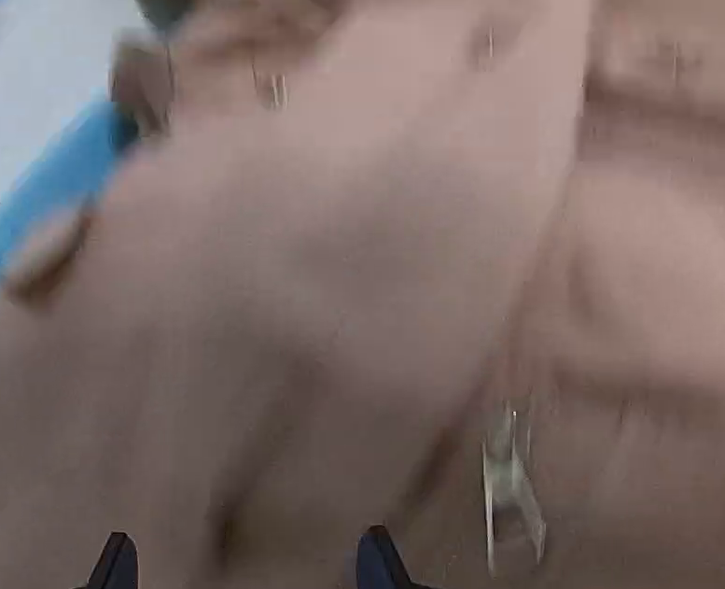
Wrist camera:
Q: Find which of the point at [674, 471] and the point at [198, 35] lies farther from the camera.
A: point at [198, 35]
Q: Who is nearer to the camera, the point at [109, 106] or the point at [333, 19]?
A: point at [333, 19]
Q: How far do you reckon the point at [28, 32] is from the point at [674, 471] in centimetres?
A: 39.9
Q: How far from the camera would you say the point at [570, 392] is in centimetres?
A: 13.7
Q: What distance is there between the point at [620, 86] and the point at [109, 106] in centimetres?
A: 31.1
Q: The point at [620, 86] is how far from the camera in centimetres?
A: 18.9
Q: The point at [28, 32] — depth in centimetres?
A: 30.4
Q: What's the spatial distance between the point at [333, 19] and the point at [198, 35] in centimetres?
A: 7.4
